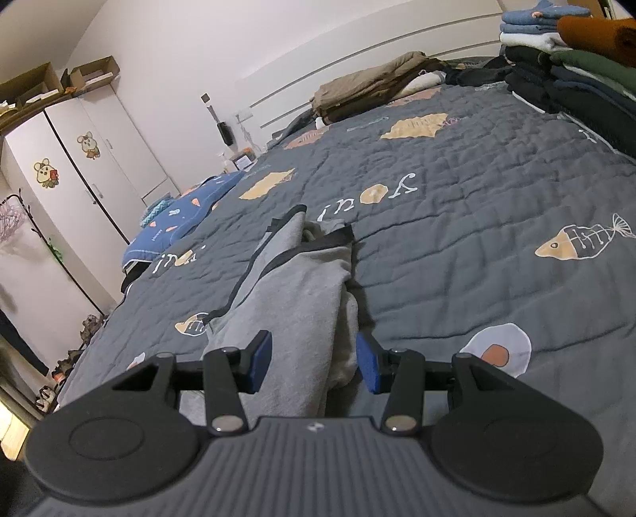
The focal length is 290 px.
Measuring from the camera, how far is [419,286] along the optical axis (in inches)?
12.17

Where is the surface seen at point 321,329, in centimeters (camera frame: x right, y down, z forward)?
(0.6, 5.0, 23.2)

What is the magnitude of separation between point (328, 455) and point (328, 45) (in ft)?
6.237

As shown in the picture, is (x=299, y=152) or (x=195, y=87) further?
(x=195, y=87)

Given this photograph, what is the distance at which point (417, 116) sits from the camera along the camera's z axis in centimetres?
84.2

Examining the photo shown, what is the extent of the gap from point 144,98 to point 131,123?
290 millimetres

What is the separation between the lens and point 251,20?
140.4cm

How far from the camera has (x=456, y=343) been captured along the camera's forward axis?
23.4cm

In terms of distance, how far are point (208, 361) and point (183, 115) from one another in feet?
8.232

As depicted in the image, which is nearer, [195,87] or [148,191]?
[195,87]

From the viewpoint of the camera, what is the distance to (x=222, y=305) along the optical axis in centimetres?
47.7

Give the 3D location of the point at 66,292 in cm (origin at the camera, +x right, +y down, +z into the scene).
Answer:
(-198.6, 21.0, 175.1)

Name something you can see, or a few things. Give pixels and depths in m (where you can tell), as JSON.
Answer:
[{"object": "blue pillow", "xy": [179, 222], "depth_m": 1.134}, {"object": "white wardrobe", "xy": [80, 179], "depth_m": 1.635}, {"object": "grey garment", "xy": [294, 294]}]

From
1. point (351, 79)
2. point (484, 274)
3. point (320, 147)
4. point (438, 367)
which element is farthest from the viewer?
point (351, 79)

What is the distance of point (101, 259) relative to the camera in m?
1.763

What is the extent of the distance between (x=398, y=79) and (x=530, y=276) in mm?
1340

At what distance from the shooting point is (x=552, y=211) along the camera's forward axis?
0.270m

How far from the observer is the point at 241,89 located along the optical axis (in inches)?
67.25
